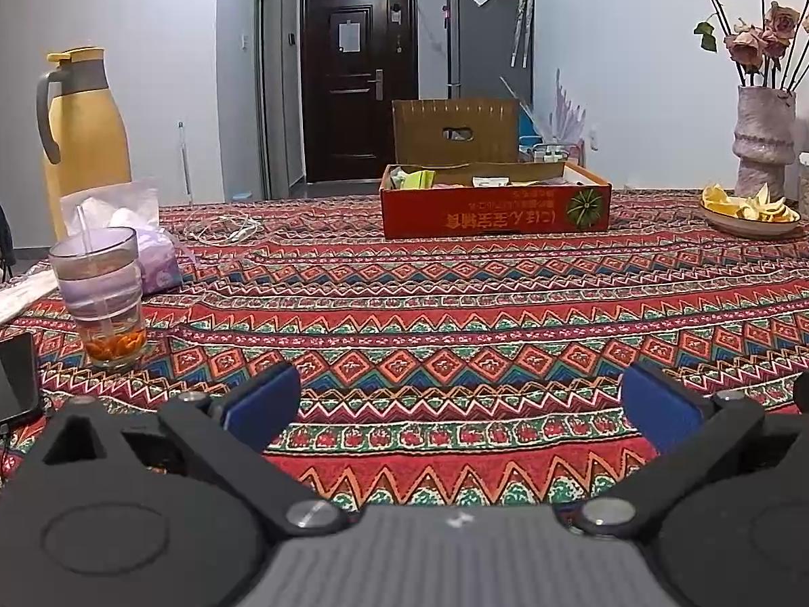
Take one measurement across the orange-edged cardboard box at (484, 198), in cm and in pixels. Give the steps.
Real size ≈ 32.3 cm
Opposite edges: (382, 202), (610, 194)
Size in pixels = √((610 − 382)² + (202 − 194)²) = 228 px
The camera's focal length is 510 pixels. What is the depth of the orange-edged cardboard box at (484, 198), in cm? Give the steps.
Depth = focal length × real size / size in pixels = 510 × 32.3 / 228 = 72.2 cm
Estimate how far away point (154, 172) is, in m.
2.726
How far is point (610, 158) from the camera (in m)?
2.050
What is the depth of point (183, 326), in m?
0.422
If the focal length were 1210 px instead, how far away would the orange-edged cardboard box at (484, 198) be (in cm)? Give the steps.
Depth = focal length × real size / size in pixels = 1210 × 32.3 / 228 = 171.4 cm
